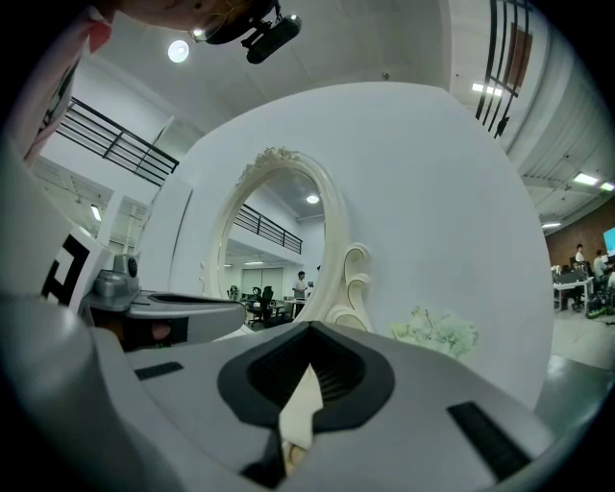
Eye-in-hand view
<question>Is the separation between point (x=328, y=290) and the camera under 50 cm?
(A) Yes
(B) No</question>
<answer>A</answer>
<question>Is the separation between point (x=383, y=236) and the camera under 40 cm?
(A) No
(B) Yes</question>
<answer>B</answer>
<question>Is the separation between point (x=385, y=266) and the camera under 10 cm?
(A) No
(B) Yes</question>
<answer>A</answer>
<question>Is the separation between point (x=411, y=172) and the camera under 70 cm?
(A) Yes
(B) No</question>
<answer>A</answer>
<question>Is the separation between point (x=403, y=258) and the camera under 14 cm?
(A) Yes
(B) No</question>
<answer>B</answer>
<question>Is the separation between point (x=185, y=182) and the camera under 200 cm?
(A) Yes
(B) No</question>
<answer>A</answer>
